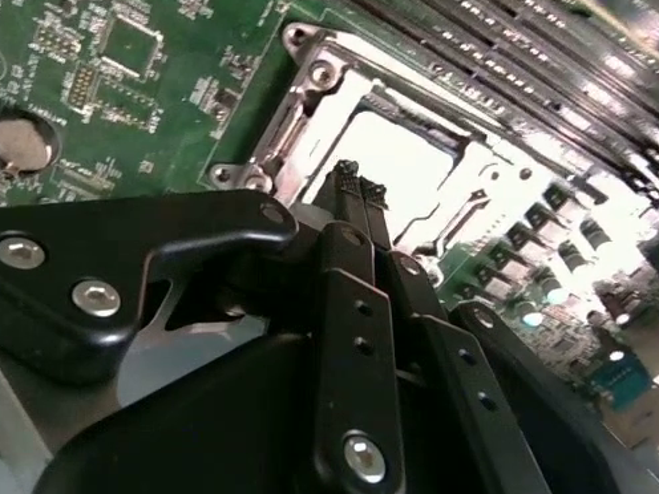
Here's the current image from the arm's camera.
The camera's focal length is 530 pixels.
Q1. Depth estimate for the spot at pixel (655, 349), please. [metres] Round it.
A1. 0.22 m

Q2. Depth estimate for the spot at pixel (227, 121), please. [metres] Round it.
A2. 0.18 m

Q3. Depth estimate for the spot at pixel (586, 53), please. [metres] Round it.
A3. 0.17 m

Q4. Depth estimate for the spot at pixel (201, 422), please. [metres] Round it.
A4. 0.07 m

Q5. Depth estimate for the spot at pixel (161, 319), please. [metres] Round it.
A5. 0.09 m

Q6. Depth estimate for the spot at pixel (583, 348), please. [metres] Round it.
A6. 0.24 m

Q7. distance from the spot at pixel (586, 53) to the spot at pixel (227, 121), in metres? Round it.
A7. 0.12 m

